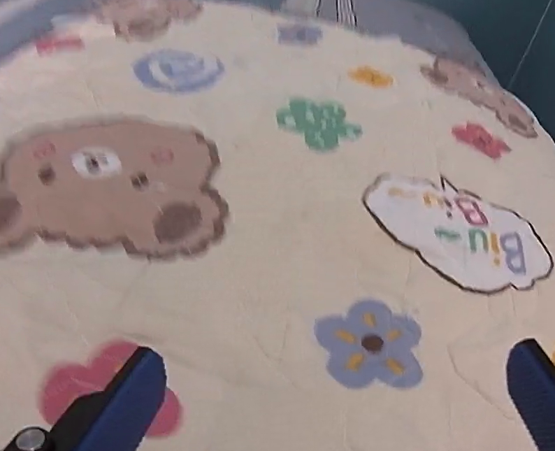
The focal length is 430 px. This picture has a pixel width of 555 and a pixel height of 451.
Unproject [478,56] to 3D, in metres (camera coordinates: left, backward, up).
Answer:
(-0.565, -1.068, 0.491)

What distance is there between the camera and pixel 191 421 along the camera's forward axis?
22.1 cm

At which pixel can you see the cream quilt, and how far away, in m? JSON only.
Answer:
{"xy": [266, 243], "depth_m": 0.336}

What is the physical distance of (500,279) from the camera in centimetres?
34.5

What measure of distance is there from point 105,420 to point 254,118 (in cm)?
40.8

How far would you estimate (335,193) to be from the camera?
0.39m

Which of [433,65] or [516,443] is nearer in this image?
[516,443]

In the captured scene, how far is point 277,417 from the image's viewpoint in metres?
0.23

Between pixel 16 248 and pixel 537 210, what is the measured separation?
1.697 feet

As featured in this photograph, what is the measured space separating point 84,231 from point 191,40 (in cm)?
37.6

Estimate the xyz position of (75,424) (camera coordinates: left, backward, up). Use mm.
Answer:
(45, -79, -42)

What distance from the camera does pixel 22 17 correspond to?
70.8cm

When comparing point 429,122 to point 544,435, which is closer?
point 544,435

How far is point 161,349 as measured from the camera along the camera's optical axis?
254mm

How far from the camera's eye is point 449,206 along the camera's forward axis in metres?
0.40

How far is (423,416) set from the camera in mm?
242

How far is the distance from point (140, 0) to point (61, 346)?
0.65 meters

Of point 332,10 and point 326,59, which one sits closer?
point 326,59
